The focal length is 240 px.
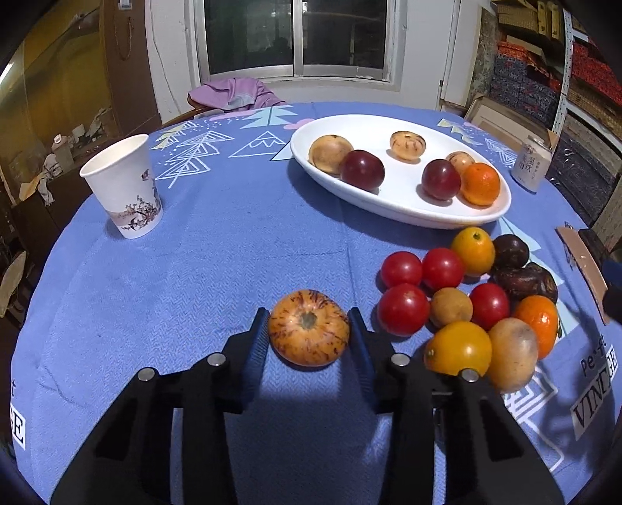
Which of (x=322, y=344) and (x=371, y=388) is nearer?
(x=371, y=388)

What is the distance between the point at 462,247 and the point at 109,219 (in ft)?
1.123

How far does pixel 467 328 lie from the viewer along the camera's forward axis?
97 millimetres

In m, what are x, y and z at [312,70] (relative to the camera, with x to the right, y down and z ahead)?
(0.031, -1.047, 1.047)

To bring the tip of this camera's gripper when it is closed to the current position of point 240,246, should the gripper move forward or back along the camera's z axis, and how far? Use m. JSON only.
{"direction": "forward", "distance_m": 0.046}

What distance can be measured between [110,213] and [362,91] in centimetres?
136.5

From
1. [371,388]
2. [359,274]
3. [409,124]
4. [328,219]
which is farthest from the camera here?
[409,124]

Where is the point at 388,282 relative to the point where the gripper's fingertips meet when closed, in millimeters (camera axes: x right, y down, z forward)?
(49, -19, 7)

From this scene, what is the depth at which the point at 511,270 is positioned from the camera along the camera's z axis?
0.129 metres

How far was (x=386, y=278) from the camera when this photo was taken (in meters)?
0.138

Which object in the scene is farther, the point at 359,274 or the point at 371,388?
the point at 359,274

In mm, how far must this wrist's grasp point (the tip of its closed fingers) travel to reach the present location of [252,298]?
38

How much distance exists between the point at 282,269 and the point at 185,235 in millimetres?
94

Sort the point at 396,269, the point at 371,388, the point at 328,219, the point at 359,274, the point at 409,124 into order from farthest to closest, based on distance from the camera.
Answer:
the point at 409,124 → the point at 328,219 → the point at 359,274 → the point at 396,269 → the point at 371,388

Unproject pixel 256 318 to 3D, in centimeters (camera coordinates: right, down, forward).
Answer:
(-2.4, 2.9, 10.9)

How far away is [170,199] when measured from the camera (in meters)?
0.224

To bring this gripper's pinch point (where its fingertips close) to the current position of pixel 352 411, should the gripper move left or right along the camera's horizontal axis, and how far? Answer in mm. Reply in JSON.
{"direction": "right", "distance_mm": 23}

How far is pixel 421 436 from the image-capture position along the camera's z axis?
0.043 meters

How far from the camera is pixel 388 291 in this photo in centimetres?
12.3

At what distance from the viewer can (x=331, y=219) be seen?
0.641 feet

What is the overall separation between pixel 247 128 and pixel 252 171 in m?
0.168

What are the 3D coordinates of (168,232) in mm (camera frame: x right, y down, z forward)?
(-125, -21, 189)

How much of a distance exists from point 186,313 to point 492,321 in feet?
0.632

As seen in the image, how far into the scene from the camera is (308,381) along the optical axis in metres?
0.112

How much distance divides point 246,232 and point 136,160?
11.4 cm

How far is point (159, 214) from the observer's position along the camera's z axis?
0.200 metres

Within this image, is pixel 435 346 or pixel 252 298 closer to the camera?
pixel 435 346
